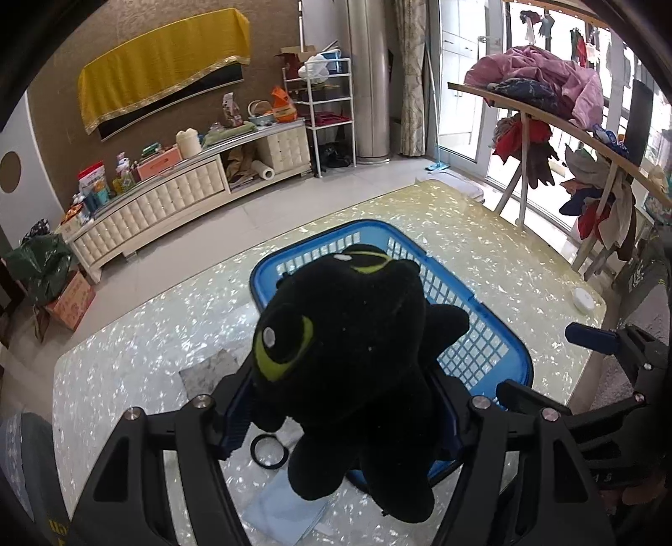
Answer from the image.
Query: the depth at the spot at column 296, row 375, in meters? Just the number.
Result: 0.067
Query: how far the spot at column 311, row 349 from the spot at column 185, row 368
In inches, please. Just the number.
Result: 14.2
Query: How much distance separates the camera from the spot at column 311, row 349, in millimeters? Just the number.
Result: 67
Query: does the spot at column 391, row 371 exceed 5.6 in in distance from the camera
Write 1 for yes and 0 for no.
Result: 0
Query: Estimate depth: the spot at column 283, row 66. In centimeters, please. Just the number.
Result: 128.1
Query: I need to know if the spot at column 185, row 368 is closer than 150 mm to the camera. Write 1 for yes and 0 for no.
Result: 0
